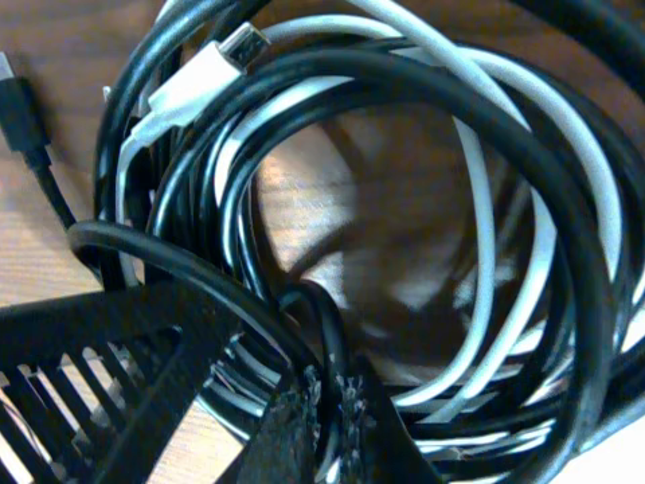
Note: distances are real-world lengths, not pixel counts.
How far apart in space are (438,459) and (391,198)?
60 millimetres

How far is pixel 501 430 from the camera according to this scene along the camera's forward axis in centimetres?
9.3

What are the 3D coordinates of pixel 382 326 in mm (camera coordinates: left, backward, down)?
(-15, -111, 21)

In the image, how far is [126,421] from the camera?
8.5 cm

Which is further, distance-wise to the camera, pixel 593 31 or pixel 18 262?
pixel 18 262

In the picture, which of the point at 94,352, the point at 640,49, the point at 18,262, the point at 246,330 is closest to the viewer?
the point at 640,49

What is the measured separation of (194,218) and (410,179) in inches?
2.05

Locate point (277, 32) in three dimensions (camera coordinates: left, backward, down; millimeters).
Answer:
(9, -85, -41)

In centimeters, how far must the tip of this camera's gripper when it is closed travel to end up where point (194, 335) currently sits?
3.2

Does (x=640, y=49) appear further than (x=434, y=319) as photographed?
No

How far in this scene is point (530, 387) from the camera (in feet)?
0.296

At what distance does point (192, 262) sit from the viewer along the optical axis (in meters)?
0.090

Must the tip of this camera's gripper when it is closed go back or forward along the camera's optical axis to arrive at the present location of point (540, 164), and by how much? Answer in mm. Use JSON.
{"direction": "back", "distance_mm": 30}

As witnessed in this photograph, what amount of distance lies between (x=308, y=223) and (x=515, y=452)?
68 mm

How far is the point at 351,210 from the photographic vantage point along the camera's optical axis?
3.98 inches

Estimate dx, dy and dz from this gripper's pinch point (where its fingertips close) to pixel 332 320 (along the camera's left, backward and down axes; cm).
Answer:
(-0.3, -0.8, -1.6)

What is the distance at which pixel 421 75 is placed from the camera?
6.9cm

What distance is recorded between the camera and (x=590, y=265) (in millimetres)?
66

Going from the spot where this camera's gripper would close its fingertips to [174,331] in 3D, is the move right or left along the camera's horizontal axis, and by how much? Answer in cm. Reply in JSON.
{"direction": "left", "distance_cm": 3.2}

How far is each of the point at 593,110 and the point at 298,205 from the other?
0.204ft

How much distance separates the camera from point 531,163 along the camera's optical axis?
2.58 inches

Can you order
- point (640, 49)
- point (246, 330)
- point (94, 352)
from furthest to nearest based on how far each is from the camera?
point (246, 330)
point (94, 352)
point (640, 49)

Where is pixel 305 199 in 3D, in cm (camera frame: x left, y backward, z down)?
(0.4, -10.5, -1.0)

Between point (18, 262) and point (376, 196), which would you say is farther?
point (18, 262)

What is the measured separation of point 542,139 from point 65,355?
0.312 ft

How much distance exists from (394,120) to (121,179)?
0.064m

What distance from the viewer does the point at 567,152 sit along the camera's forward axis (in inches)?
2.92
